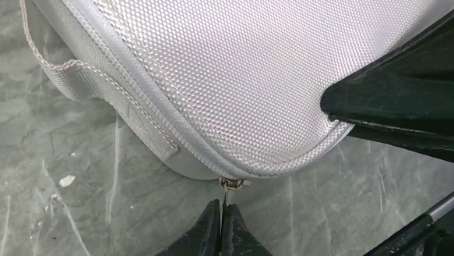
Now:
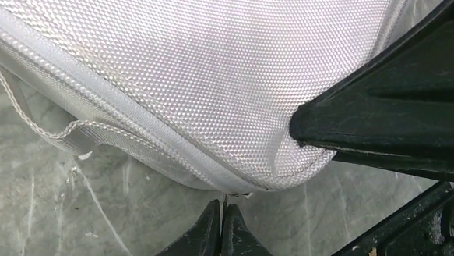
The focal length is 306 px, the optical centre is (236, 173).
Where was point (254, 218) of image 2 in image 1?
hidden
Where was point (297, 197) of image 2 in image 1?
[284, 229]
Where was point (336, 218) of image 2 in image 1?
[321, 251]
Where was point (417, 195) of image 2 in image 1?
[400, 228]
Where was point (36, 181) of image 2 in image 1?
[12, 208]
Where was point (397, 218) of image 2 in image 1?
[381, 251]
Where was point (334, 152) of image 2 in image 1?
moved
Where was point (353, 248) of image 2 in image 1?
out of view
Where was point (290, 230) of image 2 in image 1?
out of view
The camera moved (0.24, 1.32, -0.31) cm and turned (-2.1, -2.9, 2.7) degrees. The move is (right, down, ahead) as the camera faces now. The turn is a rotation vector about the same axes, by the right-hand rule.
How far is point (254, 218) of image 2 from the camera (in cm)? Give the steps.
Same point in image 1: hidden, so can't triangulate
Depth by eye ≈ 21.3 cm
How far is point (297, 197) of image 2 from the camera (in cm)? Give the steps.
Same point in image 1: (284, 229)
Lens distortion: small
With the camera's turn undone = (284, 229) rotated by (2.1, 2.9, -2.7) degrees = (302, 215)
Shift in y = 215 − 197 = 18 px
Pixels from centre = 215 − 173 = 42 px
Depth = (focal length × move down − pixels from centre × move ahead) / shift = (306 × 1.32 − 42 × (-0.31)) / 18 = (403.92 − (-13.02)) / 18 = 416.94 / 18 = 23.2 cm
